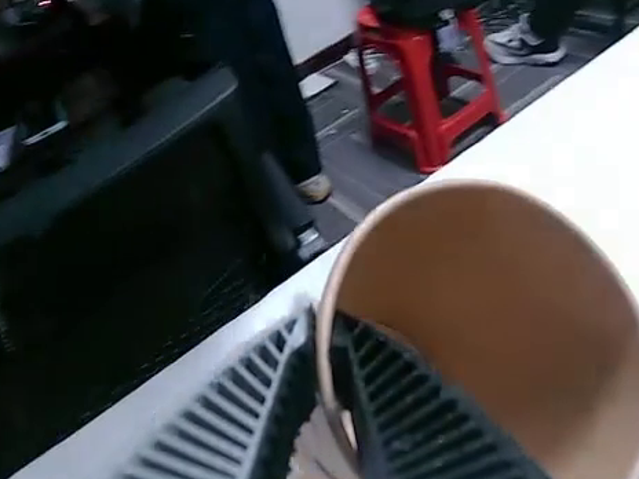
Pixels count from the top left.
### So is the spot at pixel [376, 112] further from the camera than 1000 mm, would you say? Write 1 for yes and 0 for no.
1

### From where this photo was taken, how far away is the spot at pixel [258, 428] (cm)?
9.4 cm from the camera.

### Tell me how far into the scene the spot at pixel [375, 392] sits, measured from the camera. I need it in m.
Close to 0.101 m.

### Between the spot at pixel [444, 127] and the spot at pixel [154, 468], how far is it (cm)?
They're about 134.6 cm apart.

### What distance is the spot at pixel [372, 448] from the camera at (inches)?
Roughly 3.6 in from the viewpoint.

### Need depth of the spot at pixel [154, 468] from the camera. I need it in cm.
Approximately 8.7 cm.

